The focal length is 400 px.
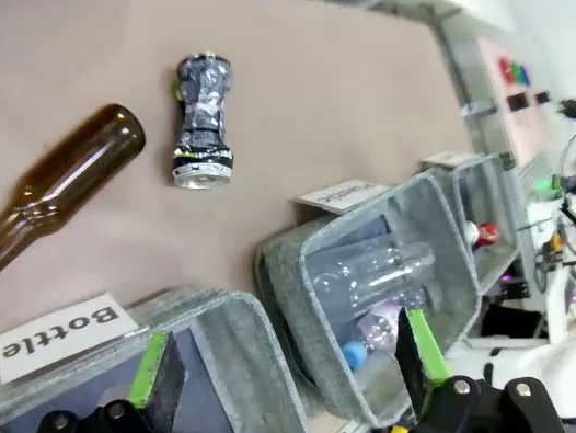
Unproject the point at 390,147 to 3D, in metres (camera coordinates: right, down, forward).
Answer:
(0.170, -0.114, 0.636)

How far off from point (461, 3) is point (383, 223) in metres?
1.060

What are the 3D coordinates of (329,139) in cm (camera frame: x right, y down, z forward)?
(5.7, -10.5, 53.7)

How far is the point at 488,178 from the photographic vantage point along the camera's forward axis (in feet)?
2.604

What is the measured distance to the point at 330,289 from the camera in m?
0.483

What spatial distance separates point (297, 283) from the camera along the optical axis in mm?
364

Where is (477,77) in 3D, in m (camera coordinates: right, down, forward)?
(1.634, -1.193, 3.000)

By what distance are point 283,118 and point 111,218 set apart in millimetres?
250

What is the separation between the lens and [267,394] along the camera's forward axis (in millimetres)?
357

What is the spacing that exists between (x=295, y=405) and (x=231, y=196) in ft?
0.723

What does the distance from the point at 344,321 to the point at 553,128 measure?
9.760 feet

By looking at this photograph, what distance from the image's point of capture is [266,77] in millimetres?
480

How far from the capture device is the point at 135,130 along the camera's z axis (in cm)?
30.5

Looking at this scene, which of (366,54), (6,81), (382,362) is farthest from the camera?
(366,54)

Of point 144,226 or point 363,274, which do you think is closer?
point 144,226

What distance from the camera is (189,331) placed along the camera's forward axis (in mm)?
358

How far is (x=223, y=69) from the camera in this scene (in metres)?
0.371

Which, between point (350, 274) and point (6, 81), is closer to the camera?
point (6, 81)

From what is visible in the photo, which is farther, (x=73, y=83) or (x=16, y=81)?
(x=73, y=83)

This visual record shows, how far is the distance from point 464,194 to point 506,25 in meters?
1.800

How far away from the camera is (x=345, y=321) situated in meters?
0.493

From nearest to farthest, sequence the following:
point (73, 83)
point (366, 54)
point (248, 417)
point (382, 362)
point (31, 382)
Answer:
point (31, 382), point (73, 83), point (248, 417), point (382, 362), point (366, 54)

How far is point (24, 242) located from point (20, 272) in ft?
0.130
